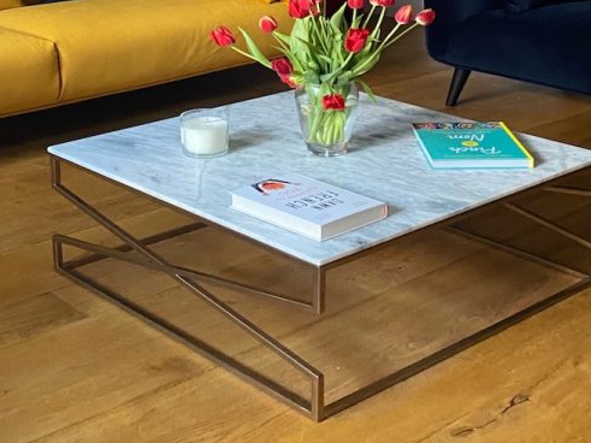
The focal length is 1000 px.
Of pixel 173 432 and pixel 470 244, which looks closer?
pixel 173 432

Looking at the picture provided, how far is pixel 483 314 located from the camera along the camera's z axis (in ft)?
7.56

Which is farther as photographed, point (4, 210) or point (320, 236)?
point (4, 210)

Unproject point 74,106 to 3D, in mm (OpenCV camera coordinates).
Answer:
(-865, -449, 3877)

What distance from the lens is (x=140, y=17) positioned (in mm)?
3469

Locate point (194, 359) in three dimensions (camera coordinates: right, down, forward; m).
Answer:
(-0.21, 0.29, 2.11)

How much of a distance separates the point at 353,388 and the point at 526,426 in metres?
0.35

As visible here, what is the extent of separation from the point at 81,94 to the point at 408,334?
5.42 feet

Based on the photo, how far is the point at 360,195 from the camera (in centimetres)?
201

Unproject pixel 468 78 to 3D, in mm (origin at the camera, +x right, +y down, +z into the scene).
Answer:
(760, -625, 4352)

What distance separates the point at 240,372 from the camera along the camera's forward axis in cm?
204

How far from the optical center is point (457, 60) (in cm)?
393

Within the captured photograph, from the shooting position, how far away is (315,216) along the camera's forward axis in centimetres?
189

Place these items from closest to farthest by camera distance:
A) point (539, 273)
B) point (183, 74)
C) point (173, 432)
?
point (173, 432), point (539, 273), point (183, 74)

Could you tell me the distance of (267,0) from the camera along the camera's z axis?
3829 millimetres

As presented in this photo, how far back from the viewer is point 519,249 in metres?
2.62

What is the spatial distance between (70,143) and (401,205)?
0.83 meters

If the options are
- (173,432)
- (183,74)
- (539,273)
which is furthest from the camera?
(183,74)

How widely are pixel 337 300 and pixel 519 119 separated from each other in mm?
1714

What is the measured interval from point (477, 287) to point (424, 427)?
638 mm

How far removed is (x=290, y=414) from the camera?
192cm

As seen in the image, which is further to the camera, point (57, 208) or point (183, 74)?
point (183, 74)

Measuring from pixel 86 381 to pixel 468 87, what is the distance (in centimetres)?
269
